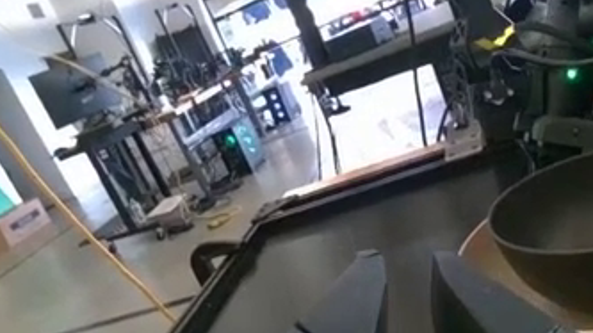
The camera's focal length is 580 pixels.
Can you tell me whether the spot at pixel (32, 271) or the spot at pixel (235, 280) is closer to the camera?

The spot at pixel (235, 280).

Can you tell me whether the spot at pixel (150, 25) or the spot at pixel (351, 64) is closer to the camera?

The spot at pixel (351, 64).

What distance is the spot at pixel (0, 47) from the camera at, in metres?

5.77 meters.

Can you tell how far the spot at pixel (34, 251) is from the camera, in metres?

6.17 meters.

